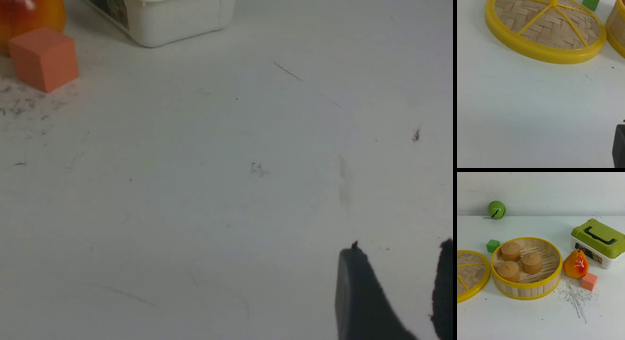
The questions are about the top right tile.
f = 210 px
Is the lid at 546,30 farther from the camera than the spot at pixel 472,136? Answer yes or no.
yes
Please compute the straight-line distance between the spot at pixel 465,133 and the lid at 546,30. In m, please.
0.201 meters
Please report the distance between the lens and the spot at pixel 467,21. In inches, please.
13.7 inches
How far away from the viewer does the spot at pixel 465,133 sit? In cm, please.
21.1 centimeters
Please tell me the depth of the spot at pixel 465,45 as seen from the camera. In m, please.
0.304 meters
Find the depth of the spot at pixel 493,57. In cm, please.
29.9 centimeters
